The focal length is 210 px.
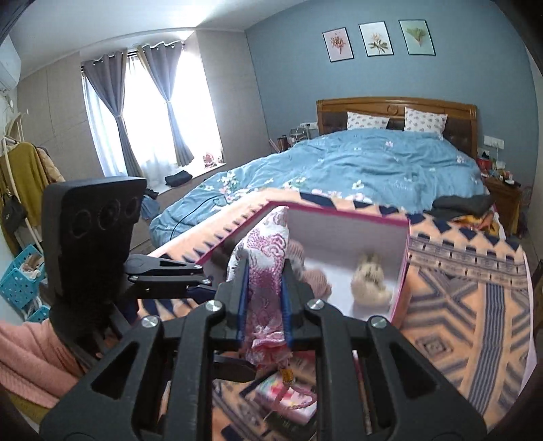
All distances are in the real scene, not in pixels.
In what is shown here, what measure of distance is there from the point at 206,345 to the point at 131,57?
3.052 meters

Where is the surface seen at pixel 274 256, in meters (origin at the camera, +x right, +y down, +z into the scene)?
(0.006, 0.023, 0.109)

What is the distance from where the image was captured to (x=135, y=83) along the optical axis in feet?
5.987

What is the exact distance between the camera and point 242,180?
4.328 ft

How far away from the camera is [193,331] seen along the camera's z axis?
0.063 m

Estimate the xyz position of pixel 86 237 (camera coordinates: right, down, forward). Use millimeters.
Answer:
(-104, 14, 90)

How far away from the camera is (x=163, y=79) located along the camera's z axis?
6.628ft

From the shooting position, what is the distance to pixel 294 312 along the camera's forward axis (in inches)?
3.09

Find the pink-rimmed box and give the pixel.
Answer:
(402, 258)

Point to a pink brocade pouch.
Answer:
[263, 268]

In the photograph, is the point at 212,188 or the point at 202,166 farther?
the point at 202,166

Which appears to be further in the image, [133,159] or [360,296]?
[133,159]

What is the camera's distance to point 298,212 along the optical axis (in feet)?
1.373

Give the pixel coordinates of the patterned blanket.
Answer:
(468, 292)

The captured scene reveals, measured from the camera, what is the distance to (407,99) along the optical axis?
135.3cm

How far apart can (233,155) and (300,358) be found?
2.854 m

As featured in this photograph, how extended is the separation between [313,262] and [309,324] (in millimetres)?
342

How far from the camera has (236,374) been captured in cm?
9.1

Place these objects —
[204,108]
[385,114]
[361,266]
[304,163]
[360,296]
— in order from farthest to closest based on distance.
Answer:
1. [204,108]
2. [385,114]
3. [304,163]
4. [361,266]
5. [360,296]

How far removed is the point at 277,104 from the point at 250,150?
78.2 centimetres
